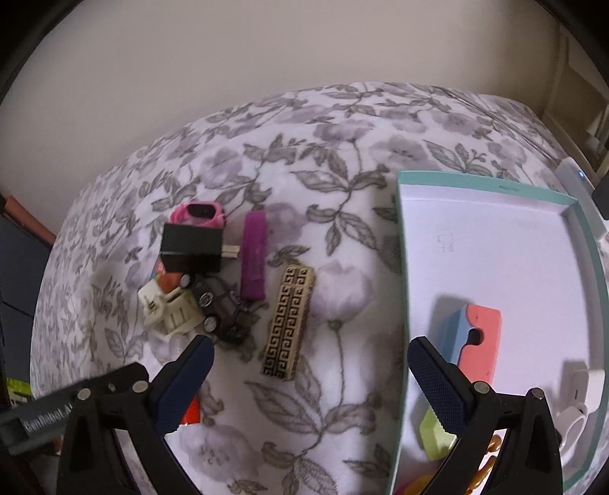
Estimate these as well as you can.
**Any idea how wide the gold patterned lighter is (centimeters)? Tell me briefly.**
Roughly 2.3 cm.

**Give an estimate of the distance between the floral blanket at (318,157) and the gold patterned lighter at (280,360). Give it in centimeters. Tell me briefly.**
Just about 19.3 cm.

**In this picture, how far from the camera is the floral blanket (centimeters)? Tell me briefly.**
It's roughly 22.3 cm from the lens.

